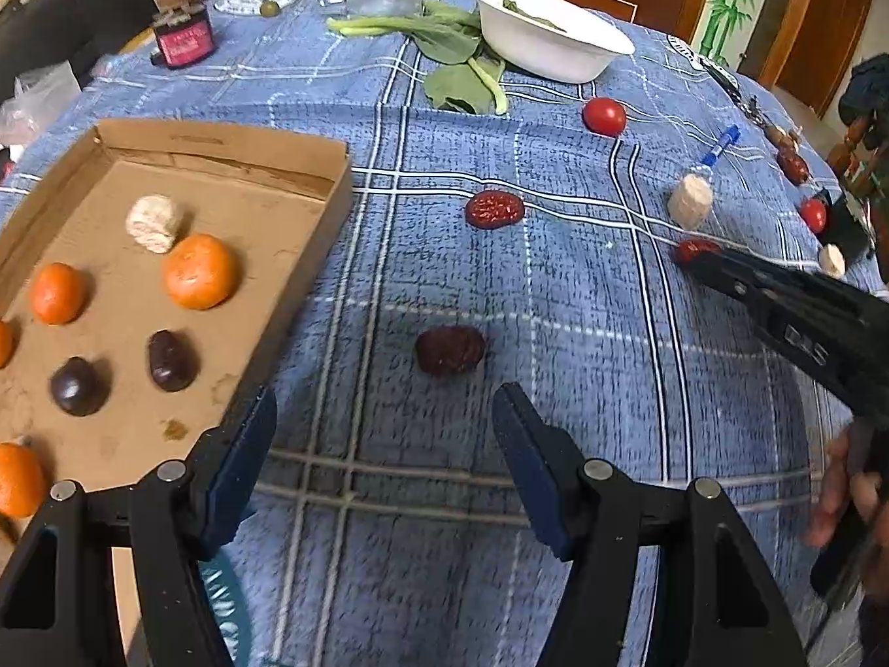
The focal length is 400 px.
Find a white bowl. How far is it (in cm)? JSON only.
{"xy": [574, 56], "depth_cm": 24.9}
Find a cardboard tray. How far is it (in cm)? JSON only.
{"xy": [272, 191], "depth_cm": 21.5}
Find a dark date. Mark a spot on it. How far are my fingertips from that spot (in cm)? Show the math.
Where the fingertips would meet: pixel (384, 387), depth ≈ 13.1 cm
Dark date: pixel (446, 351), depth ≈ 15.3 cm
Forward = object depth − fingertip depth = 15.3 − 13.1 = 2.2 cm
Right of the fingertips ≈ 2.4 cm
Down from the fingertips ≈ -0.8 cm
Total distance = √(forward² + right² + down²) = √(2.2² + 2.4² + (-0.8)²) = 3.4 cm
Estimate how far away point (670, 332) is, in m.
0.166
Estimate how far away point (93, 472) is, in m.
0.128
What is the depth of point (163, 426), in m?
0.143
